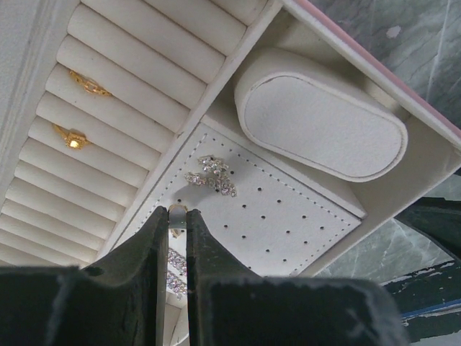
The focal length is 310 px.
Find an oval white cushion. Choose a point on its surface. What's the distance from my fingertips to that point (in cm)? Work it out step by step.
Where the fingertips would meet: at (180, 211), depth ~ 14.9 cm
Oval white cushion: at (309, 117), depth ~ 11.9 cm
Ahead = object depth - fingertip depth = 11.9 - 14.9 = -3.0 cm
Right of the fingertips ~ 5.1 cm
Down from the fingertips ~ -4.0 cm
Distance = sqrt(ahead**2 + right**2 + down**2) = sqrt((-3.0)**2 + 5.1**2 + (-4.0)**2) = 7.1 cm
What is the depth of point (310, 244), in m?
0.164
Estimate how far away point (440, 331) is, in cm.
33.2
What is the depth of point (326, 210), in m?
0.152
